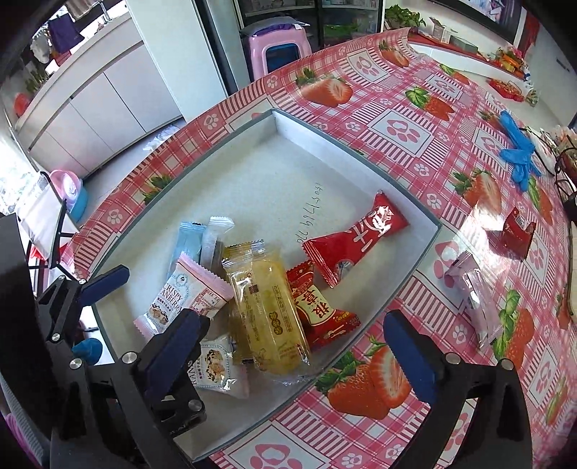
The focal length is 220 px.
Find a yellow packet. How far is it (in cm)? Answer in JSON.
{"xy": [257, 276], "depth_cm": 15.8}
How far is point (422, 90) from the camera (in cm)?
26.5
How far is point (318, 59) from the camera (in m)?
0.23
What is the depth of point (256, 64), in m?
0.79
